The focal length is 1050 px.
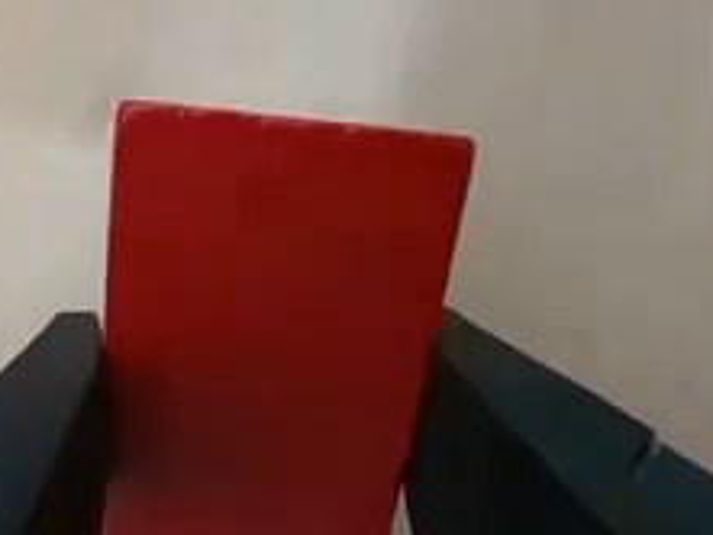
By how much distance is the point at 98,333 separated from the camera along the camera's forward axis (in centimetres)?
9.9

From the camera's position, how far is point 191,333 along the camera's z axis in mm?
91

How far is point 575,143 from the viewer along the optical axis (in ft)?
0.64

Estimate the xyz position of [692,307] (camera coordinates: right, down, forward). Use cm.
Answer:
(5.6, 0.6, 19.6)

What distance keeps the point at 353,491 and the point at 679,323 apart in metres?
0.11

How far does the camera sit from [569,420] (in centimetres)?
8.5

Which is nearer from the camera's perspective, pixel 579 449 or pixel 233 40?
pixel 579 449

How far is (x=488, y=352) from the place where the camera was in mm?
97

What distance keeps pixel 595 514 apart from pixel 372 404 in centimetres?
2.8

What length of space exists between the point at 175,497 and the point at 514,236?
0.363ft

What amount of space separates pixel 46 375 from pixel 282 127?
0.03 metres

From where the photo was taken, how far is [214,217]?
0.285ft

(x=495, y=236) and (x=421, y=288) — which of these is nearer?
(x=421, y=288)

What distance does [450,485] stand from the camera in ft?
0.29

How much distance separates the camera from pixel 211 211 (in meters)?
0.09

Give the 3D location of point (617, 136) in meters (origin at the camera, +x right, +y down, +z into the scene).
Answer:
(0.045, -0.023, 0.197)

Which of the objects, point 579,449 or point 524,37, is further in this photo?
point 524,37
